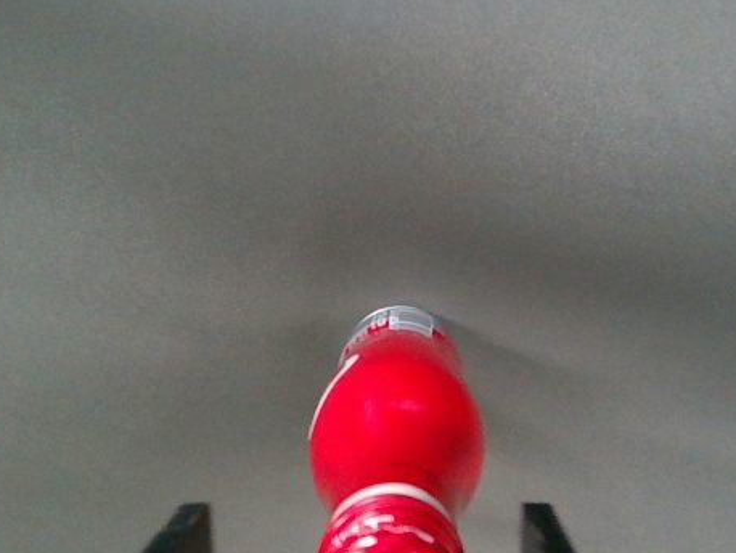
**Question:** In this picture, how far from the camera is point (712, 550)? Tell me briefly.
**Answer:** 27.4 cm.

**Question:** In this picture, how far from the camera is point (445, 49)? Tell me briefly.
**Answer:** 25.9 cm.

**Question:** In this picture, how far from the camera is point (69, 131)? Tell me briefly.
**Answer:** 26.8 cm.

**Question:** In this picture, how far from the camera is point (77, 161)? Tell me briefly.
**Answer:** 26.9 cm.

**Question:** In this picture, how far from the camera is point (473, 303)? Tell me briefly.
**Answer:** 26.9 cm.

